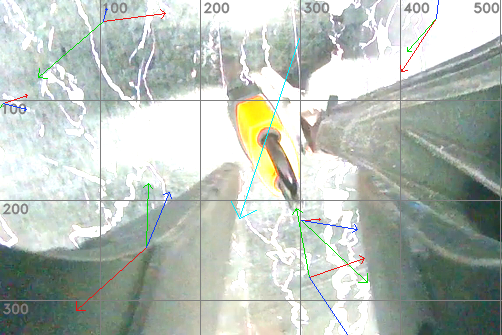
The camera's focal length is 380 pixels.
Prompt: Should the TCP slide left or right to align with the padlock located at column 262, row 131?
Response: Left, that's it.

